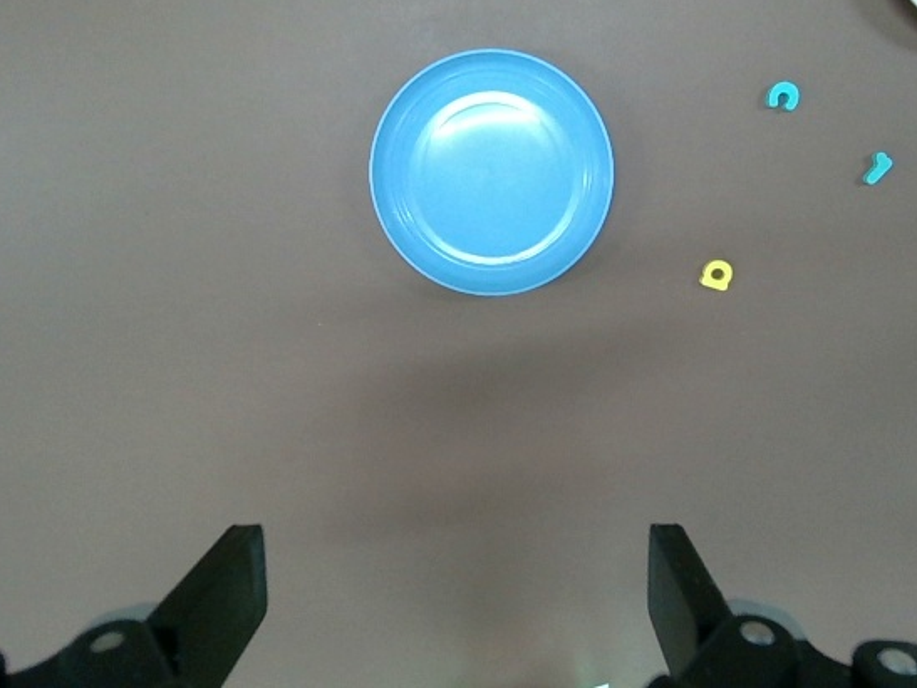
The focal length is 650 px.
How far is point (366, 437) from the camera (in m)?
0.602
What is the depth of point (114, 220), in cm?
55.7
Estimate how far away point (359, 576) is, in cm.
63.6
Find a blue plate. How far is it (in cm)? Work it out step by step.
Location: (492, 158)
Edges: (492, 49), (492, 294)
Span in the image = 294 - 49 = 245 px
Actual span ~ 19.7 cm
Distance from the camera = focal length * actual span / span in the image = 650 * 19.7 / 245 = 52.3 cm
